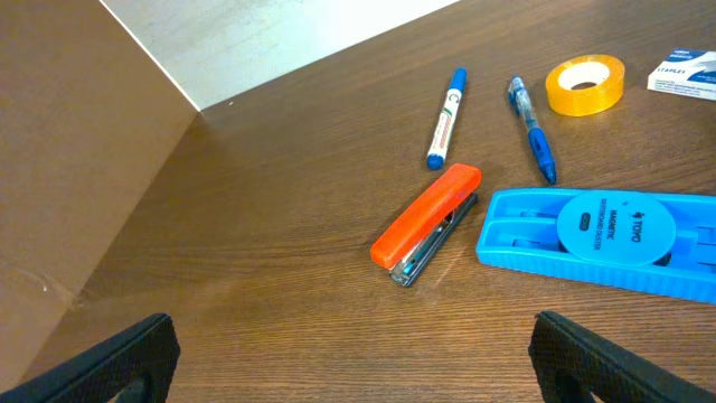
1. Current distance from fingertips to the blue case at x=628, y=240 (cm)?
17.3 centimeters
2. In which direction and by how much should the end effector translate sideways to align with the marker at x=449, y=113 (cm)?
8.6 centimeters to the right
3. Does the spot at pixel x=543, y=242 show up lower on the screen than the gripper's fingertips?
no
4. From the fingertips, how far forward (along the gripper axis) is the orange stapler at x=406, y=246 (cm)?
13.4 centimeters
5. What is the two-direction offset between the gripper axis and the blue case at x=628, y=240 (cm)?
14.3 centimeters to the right, 3.0 centimeters down
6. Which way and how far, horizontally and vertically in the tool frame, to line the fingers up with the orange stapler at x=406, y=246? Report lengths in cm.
3.2 centimeters to the right, 6.1 centimeters down
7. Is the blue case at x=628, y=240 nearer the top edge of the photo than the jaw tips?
yes
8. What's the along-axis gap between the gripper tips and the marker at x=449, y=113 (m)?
0.277 meters
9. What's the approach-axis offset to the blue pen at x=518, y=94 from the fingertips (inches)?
10.4 inches
